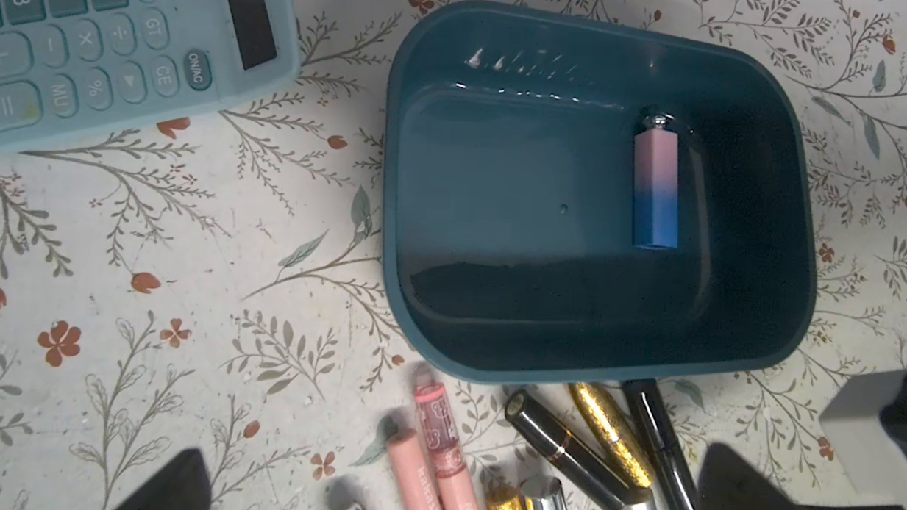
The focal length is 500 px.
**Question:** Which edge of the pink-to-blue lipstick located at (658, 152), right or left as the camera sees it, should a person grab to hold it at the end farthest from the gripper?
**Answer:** right

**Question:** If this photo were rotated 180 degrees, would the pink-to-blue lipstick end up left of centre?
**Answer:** yes

